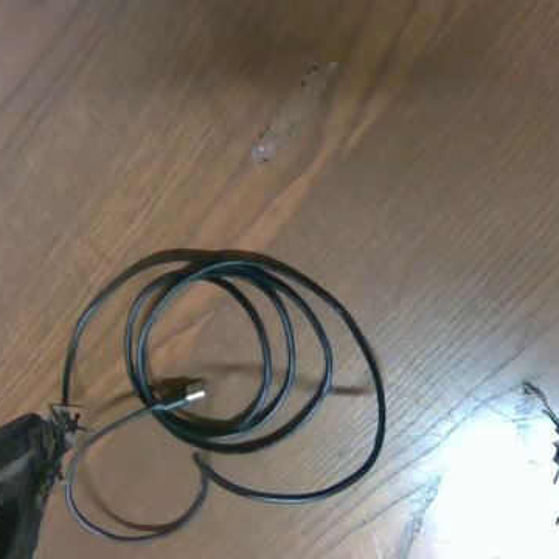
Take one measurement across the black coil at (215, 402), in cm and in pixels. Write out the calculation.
Real size ≈ 17.6 cm
Opposite edges: (181, 250), (237, 494)
Apparent size = √((237 − 181)² + (494 − 250)²) = 250 px
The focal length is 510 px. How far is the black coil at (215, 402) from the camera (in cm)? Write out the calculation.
Depth = focal length × real size ÷ apparent size = 510 × 17.6 ÷ 250 = 35.9 cm
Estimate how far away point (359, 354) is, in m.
0.33
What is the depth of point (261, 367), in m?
0.34
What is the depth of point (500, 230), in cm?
30.0
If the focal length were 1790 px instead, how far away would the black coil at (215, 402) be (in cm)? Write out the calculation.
Depth = focal length × real size ÷ apparent size = 1790 × 17.6 ÷ 250 = 126.0 cm
